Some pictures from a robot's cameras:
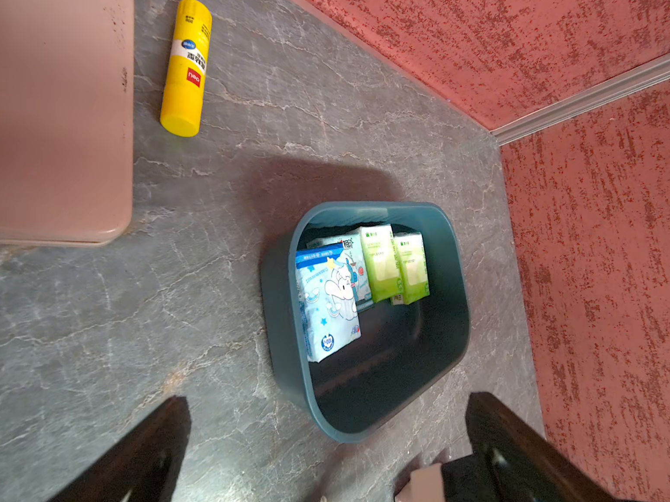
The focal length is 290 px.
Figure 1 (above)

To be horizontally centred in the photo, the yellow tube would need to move right.
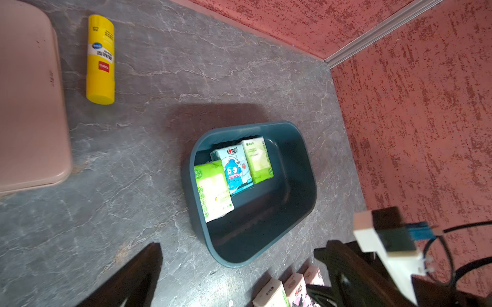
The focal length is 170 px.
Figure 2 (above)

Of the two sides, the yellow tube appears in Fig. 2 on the left.
